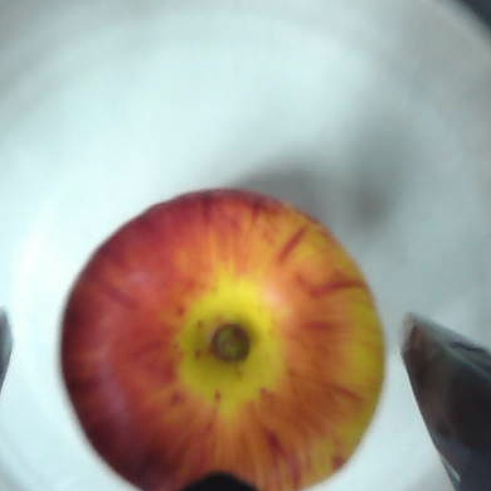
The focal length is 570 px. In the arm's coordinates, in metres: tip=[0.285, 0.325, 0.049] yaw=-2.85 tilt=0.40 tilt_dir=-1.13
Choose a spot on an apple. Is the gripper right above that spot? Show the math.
Apple: pixel (224, 346)
Spot straight below the gripper: (209, 329)
Error right in the picture: about 0.005 m
Error up in the picture: about 0.002 m
Picture right, in the arm's axes = (cos(yaw), sin(yaw)) = (cos(-2.85), sin(-2.85)) = (-0.958, -0.287)
Picture up, in the arm's axes = (-sin(yaw), cos(yaw)) = (0.287, -0.958)
Move = error right * picture right + error up * picture up = 0.005 * (-0.958, -0.287) + 0.002 * (0.287, -0.958) = (-0.004, -0.003) m
New position = tip + move = (0.285, 0.325) + (-0.004, -0.003) = (0.281, 0.322) m
Length of the move = sqrt((-0.004)^2 + (-0.003)^2) = 0.005 m
Lined up (within 0.02 m)? 0.005 < 0.02, so yes
